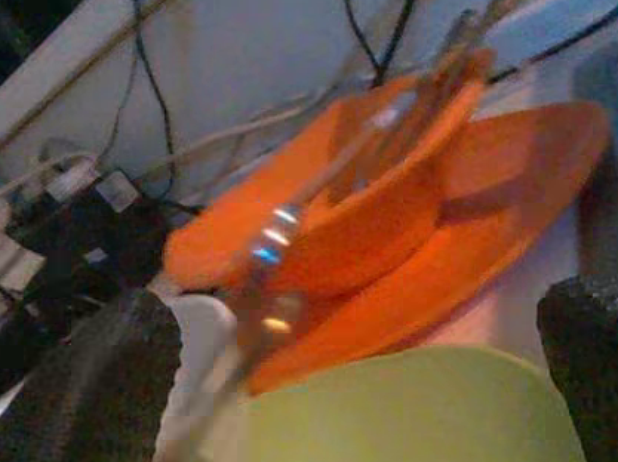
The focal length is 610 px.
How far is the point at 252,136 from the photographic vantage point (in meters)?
0.559

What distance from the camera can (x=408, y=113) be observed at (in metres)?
0.313

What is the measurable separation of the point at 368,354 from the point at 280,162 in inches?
7.78

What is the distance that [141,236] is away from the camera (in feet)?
1.936

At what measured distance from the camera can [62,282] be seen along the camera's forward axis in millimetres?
564

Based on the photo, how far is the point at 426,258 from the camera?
28.2 cm

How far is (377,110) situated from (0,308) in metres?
0.471

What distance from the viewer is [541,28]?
0.429 meters

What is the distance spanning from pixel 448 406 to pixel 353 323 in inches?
3.97

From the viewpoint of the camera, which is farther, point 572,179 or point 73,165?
point 73,165

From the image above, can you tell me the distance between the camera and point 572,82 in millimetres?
365

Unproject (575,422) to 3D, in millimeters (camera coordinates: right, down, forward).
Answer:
(41, 30, 89)

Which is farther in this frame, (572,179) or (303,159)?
(303,159)

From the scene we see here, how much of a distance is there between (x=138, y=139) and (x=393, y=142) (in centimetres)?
37.5

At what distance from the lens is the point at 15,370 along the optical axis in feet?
1.401

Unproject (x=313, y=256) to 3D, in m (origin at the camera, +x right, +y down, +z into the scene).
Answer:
(0.002, 0.012, 0.261)

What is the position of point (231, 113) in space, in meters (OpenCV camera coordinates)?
(-0.071, -0.107, 0.555)

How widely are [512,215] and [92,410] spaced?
0.749ft

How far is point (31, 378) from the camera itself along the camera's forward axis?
0.073m

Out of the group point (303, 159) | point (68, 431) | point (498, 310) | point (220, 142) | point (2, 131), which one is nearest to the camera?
point (68, 431)

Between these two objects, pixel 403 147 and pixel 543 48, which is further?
pixel 543 48

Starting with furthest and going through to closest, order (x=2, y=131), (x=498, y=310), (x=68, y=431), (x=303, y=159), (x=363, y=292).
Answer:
1. (x=2, y=131)
2. (x=303, y=159)
3. (x=363, y=292)
4. (x=498, y=310)
5. (x=68, y=431)

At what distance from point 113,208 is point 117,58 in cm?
14.1
